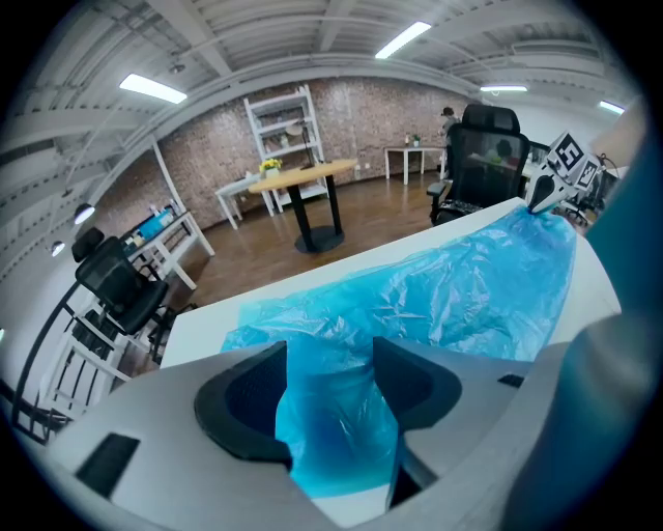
[request] is the surface at (x=213, y=154) behind the bag near (x=456, y=280) depth-wise
(Y/N)
[reply] Y
[request] Camera-wise, the surface at (x=229, y=240) or the table near (x=311, y=275), which is closer? Use a full sentence.
[reply] Checking the surface at (x=229, y=240) against the table near (x=311, y=275), the one with less depth is the table near (x=311, y=275).
[request] Need the closer of the surface at (x=311, y=242) and the surface at (x=366, y=305) to the camera. Use a full sentence.
[reply] Of the surface at (x=311, y=242) and the surface at (x=366, y=305), the lower depth value goes to the surface at (x=366, y=305).
[request] What is the depth value of the surface at (x=239, y=169)? Use a full sentence.
[reply] The camera sees the surface at (x=239, y=169) at a depth of 2.65 m.
[request] How far off is the surface at (x=384, y=206) from whoever took this picture? Use a full sentence.
[reply] From the lens, the surface at (x=384, y=206) is about 2.13 m away.
[request] For this image, determine the depth of the surface at (x=460, y=238). Use a full sentence.
[reply] The camera sees the surface at (x=460, y=238) at a depth of 0.18 m.
